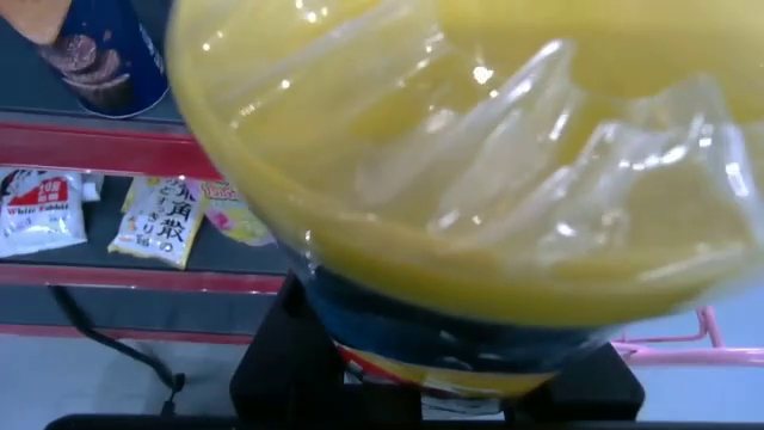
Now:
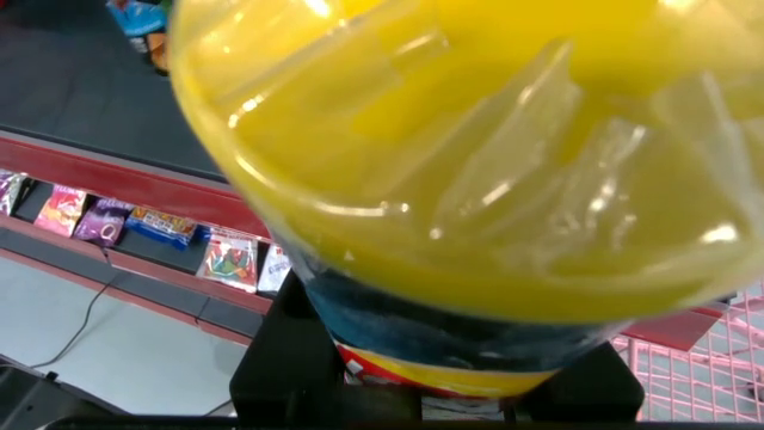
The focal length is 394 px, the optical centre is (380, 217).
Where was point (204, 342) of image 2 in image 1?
out of view
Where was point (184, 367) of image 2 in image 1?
out of view
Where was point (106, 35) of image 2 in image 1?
out of view
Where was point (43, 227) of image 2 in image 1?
out of view
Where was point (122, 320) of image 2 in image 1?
out of view
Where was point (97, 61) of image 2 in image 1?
out of view
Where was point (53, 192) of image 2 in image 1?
out of view
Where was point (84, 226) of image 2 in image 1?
out of view
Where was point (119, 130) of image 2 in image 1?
out of view
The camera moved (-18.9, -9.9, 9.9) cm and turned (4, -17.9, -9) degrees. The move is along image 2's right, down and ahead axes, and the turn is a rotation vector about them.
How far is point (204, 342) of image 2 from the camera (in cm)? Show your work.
Match in image 1: out of view, so can't triangulate
Depth ≈ 114.0 cm
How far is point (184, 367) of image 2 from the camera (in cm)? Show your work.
Match in image 1: out of view, so can't triangulate
Depth ≈ 111.9 cm
